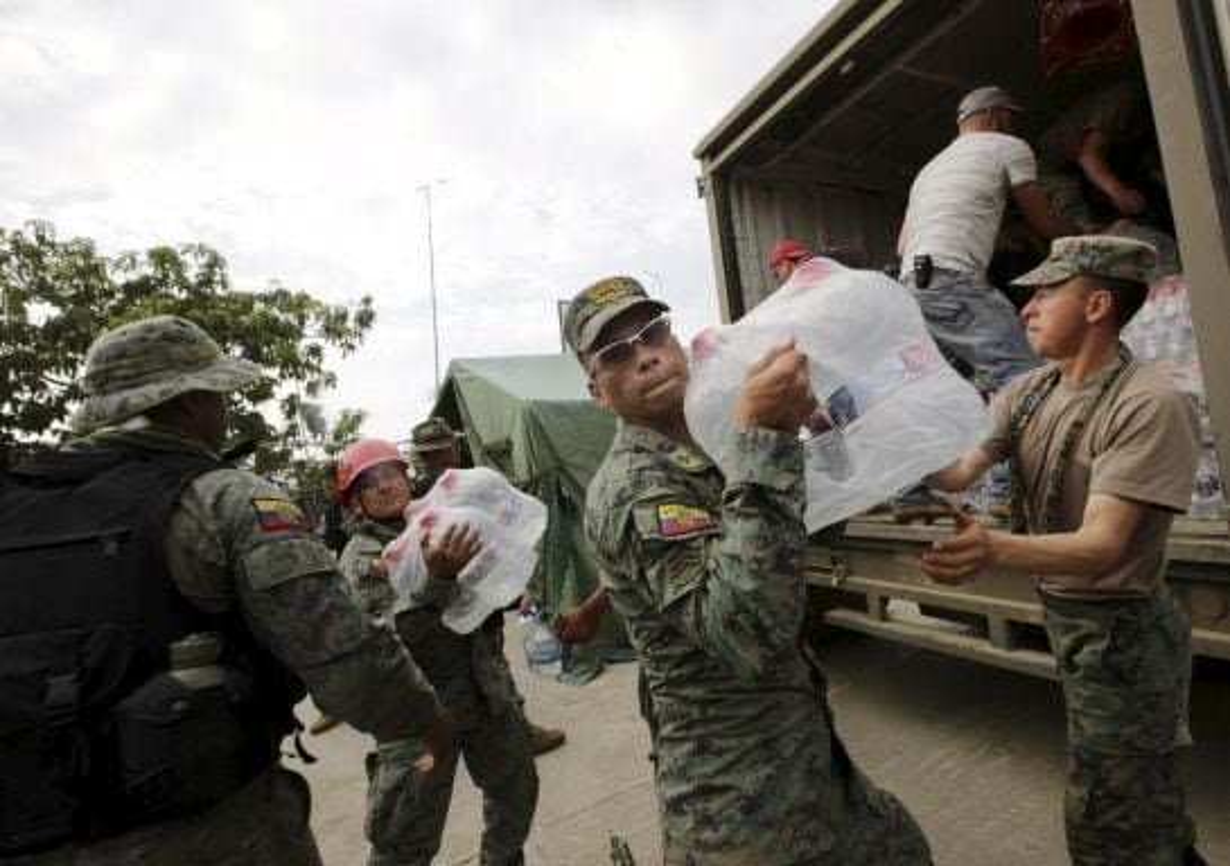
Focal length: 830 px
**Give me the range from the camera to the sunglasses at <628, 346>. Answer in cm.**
Roughly 129.3 centimetres.

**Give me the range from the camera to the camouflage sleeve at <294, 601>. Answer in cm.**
Roughly 134.5 centimetres.

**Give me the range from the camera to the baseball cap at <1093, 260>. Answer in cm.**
Roughly 145.9 centimetres.

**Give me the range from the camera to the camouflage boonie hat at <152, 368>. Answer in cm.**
Roughly 145.2 centimetres.

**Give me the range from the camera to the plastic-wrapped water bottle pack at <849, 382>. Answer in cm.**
Roughly 118.4 centimetres.

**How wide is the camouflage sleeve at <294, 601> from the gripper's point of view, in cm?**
I'd say 17.6 centimetres.

